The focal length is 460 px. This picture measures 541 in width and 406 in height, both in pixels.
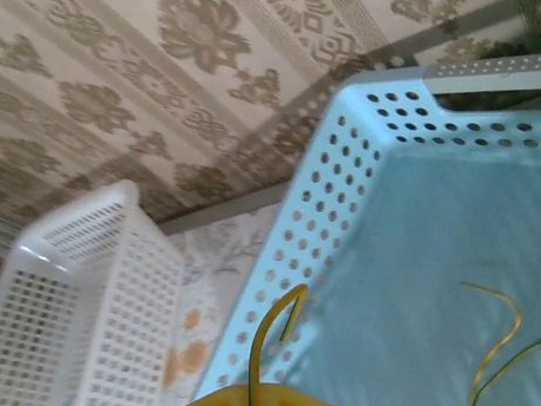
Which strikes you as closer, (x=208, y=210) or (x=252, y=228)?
(x=252, y=228)

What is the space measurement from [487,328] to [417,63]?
0.605 ft

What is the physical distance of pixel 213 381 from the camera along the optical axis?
284 mm

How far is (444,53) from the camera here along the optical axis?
0.325 metres

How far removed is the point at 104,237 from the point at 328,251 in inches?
11.24

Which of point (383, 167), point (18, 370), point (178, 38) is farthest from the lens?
point (18, 370)

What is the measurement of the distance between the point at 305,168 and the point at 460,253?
0.374ft

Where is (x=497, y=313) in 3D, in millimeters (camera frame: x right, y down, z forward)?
(132, 64, 269)

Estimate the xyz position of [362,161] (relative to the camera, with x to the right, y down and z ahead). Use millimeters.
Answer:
(68, -31, 348)

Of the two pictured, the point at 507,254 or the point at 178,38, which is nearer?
the point at 507,254

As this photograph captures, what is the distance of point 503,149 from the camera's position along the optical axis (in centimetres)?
30.1

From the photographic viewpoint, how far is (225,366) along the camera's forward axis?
11.35 inches

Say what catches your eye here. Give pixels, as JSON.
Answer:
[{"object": "pale yellow cable", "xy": [259, 335]}]

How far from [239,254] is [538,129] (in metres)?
0.265

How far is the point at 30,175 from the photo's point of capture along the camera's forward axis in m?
0.535

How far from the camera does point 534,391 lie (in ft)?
0.784

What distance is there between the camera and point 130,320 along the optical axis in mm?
380

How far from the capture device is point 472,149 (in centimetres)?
31.7
